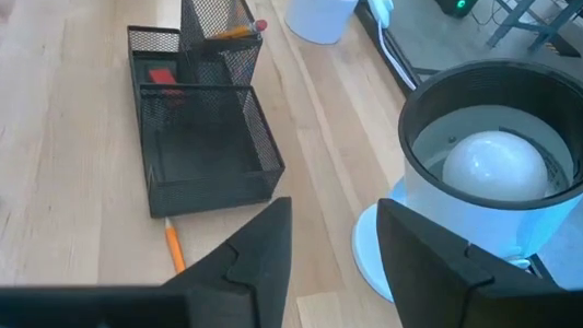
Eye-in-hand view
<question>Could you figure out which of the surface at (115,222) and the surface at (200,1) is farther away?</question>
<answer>the surface at (200,1)</answer>
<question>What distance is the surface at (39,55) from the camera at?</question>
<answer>36.0 cm</answer>
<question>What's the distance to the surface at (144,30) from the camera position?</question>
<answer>37.6 cm</answer>
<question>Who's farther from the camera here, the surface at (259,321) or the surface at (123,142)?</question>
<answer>the surface at (123,142)</answer>
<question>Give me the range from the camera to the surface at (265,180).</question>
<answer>30.2 cm</answer>
